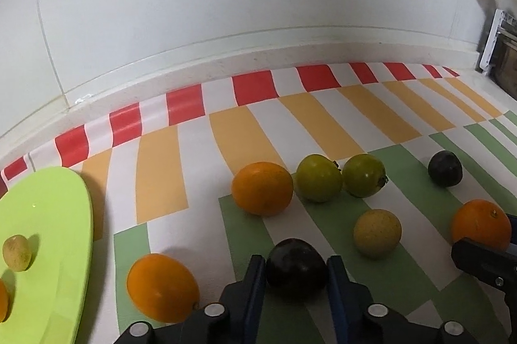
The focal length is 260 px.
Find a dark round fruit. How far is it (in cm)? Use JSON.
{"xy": [297, 272], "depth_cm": 10.9}
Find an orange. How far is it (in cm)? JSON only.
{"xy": [163, 289], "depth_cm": 9.6}
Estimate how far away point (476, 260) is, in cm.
10.8
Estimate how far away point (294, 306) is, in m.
0.12
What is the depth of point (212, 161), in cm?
18.6
